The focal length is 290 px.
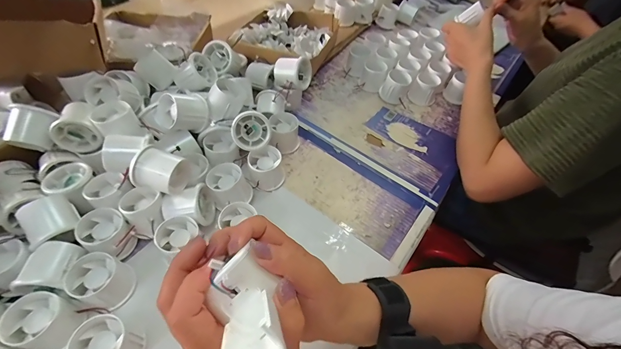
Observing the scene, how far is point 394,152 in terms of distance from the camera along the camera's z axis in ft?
1.762

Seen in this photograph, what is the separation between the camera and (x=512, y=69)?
0.775 metres

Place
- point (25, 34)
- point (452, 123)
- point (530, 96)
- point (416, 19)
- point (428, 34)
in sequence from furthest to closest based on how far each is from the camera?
1. point (416, 19)
2. point (428, 34)
3. point (452, 123)
4. point (530, 96)
5. point (25, 34)

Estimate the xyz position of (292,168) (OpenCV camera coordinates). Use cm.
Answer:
(-3.1, -1.0, 49.7)

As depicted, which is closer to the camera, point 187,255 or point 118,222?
point 187,255

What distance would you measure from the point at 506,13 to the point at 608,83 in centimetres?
32.2

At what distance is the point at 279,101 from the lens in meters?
0.526

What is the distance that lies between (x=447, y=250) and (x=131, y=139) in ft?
2.577

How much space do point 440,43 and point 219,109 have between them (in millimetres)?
571

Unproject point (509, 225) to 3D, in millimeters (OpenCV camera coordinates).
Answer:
(388, 100, 571)

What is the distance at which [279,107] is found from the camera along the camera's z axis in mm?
521

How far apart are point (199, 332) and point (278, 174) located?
316mm

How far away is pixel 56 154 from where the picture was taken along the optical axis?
16.50 inches

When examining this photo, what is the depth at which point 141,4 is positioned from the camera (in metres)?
0.812

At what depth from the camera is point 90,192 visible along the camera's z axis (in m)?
0.395

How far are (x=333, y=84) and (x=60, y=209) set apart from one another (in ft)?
1.746

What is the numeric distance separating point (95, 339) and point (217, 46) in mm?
457

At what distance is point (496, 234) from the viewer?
24.55 inches

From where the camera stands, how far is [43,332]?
0.301 meters

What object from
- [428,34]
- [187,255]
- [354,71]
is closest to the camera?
[187,255]

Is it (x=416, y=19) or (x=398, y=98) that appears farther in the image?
(x=416, y=19)

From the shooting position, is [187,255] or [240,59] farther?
[240,59]

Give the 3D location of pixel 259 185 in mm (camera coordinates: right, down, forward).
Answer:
(-81, 17, 462)
